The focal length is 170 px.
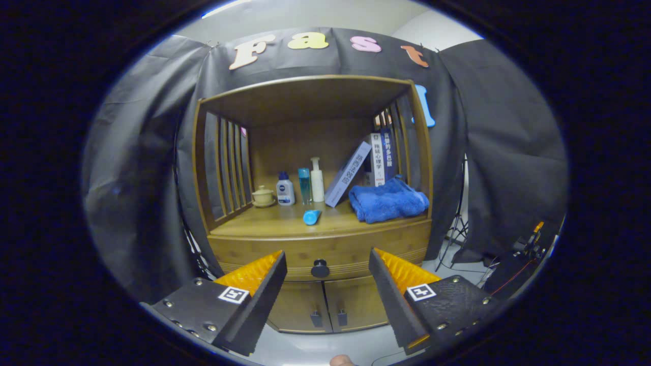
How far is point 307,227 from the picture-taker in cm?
35.9

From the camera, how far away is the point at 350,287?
340mm

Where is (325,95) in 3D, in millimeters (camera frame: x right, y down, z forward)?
(-10, -296, 386)

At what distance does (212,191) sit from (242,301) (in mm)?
778

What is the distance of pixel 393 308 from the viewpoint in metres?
0.066

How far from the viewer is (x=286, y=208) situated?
0.558m

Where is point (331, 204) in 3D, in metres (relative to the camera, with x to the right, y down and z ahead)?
(0.008, 0.051, 0.522)

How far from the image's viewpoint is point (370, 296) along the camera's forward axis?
0.352m

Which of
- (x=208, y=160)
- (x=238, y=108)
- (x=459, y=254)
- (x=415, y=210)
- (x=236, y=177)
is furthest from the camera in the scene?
(x=459, y=254)

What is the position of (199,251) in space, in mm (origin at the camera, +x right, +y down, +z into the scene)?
(-665, 363, 605)

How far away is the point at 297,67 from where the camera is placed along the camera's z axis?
600 millimetres

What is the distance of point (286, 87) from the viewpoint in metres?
0.313

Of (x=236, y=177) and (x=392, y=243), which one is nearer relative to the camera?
(x=392, y=243)

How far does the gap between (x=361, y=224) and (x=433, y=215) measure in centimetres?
70.7

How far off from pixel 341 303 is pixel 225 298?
0.428m

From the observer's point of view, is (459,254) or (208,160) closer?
(208,160)

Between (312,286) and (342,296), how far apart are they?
88 millimetres

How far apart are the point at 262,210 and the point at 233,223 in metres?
0.152

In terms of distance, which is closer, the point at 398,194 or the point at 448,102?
the point at 398,194

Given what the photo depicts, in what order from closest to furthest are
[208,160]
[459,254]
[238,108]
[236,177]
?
[238,108] → [236,177] → [208,160] → [459,254]

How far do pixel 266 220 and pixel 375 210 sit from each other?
0.282 m

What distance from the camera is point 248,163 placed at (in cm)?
63.1

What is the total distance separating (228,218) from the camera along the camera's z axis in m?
0.421
